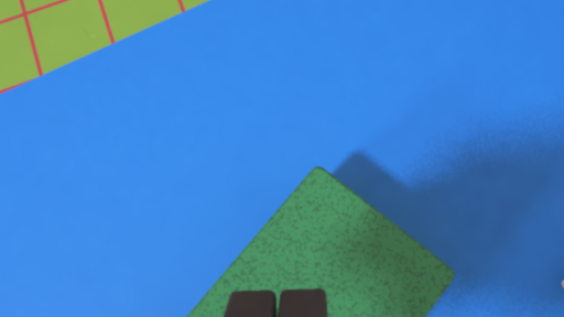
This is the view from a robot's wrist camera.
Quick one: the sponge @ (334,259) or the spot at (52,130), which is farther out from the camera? the spot at (52,130)
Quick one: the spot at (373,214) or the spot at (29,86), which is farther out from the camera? the spot at (29,86)
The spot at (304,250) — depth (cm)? 22.6 centimeters
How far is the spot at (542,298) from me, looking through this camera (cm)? 24.7 centimeters
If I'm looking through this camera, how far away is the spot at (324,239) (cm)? 22.6 centimeters
